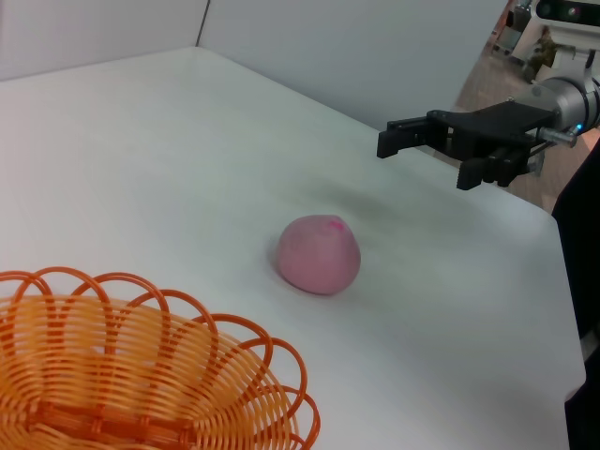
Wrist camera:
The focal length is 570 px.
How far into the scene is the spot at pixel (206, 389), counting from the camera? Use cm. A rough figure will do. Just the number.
30
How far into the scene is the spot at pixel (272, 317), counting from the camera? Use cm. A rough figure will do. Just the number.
40
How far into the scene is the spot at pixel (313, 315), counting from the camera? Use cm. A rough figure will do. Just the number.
42
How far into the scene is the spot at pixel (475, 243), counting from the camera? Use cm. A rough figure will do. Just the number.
63
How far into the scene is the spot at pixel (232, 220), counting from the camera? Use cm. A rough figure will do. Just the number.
49
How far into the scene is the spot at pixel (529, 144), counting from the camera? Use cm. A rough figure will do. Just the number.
44
